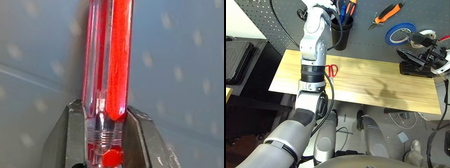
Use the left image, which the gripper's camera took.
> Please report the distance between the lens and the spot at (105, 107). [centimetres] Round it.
Roughly 12 cm.
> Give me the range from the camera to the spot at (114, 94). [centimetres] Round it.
12 cm or so.
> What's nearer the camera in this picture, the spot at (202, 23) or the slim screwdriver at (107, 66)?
The slim screwdriver at (107, 66) sits closer.
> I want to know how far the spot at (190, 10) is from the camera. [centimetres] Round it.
The camera is 18 cm from the spot at (190, 10).
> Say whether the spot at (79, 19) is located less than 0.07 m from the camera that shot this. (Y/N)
N.
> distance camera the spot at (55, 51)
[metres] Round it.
About 0.15 m from the camera.
